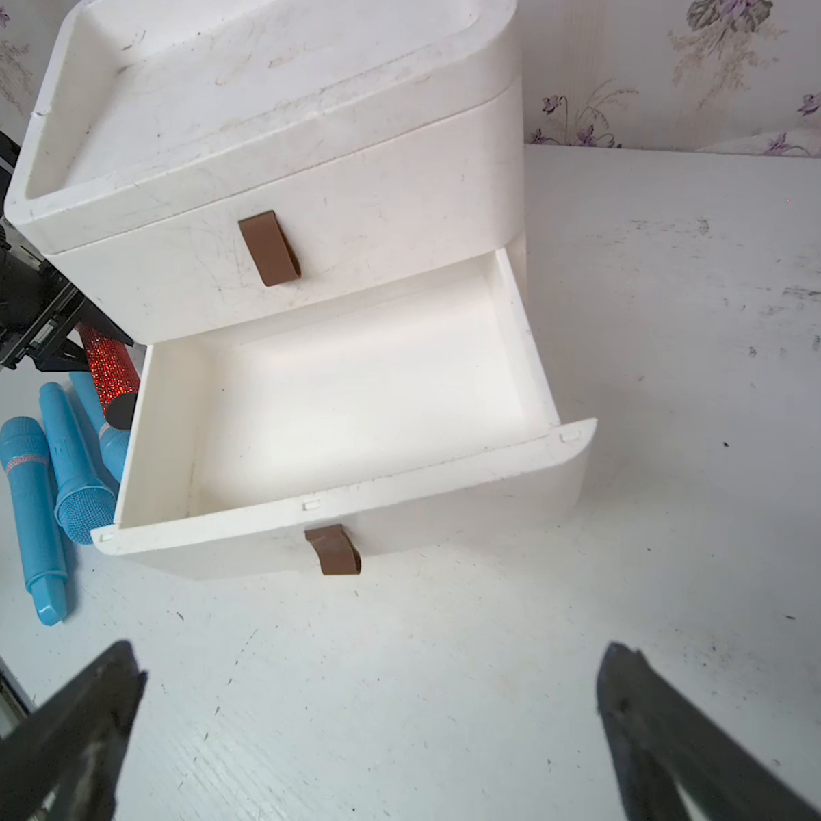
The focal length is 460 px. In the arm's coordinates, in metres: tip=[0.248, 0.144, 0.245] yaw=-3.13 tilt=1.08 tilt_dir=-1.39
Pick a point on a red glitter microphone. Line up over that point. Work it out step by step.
Red glitter microphone: at (116, 378)
Where the gripper would land: (476, 716)
Gap right in the picture: about -0.252 m
Gap up in the picture: about 0.219 m
Picture right, in the arm's axes = (cos(yaw), sin(yaw)) = (cos(-3.13), sin(-3.13)) = (-1.000, -0.012)
Picture up, in the arm's axes = (-sin(yaw), cos(yaw)) = (0.012, -1.000)
Move = gap right * picture right + gap up * picture up = -0.252 * (-1.000, -0.012) + 0.219 * (0.012, -1.000) = (0.255, -0.216) m
Target = tip + move = (0.248, 0.144) + (0.255, -0.216) = (0.503, -0.072) m
Distance to move = sqrt(0.255^2 + (-0.216)^2) = 0.334 m
Lined up already (within 0.02 m)? 0.334 >= 0.02, so no
